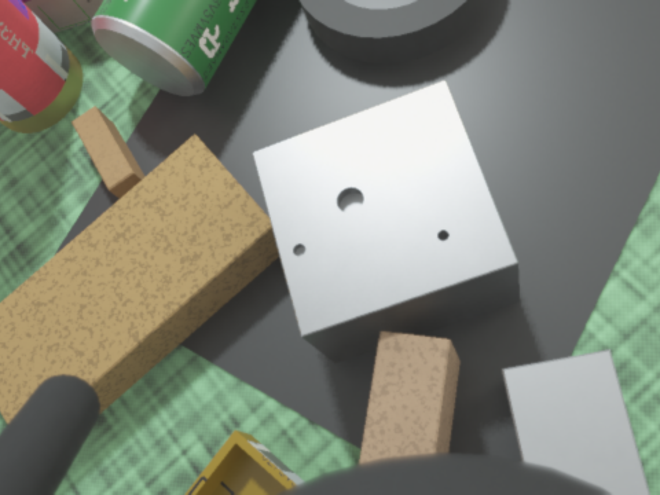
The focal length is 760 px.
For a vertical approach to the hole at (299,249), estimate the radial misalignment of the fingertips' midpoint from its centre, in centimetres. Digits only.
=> 10.1
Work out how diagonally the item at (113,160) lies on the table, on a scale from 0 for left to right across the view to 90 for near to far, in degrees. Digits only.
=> 58
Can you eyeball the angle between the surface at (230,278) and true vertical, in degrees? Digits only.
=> 0
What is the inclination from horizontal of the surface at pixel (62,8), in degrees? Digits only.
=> 90
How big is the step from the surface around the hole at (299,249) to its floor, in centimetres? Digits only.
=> 0.4
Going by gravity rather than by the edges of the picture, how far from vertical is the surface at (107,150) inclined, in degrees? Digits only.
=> 90
